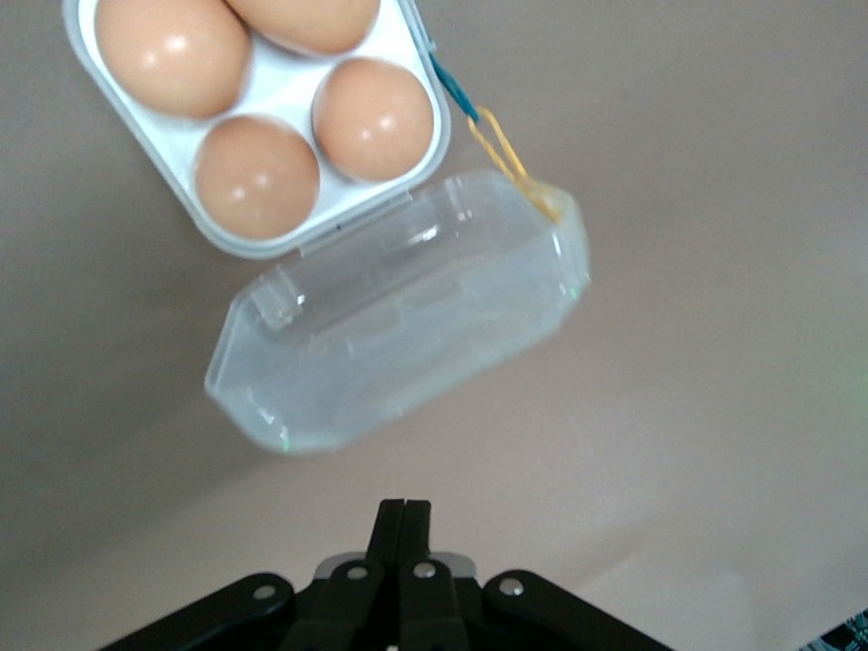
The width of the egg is 4.1 centimetres.
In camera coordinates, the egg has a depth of 16.9 centimetres.
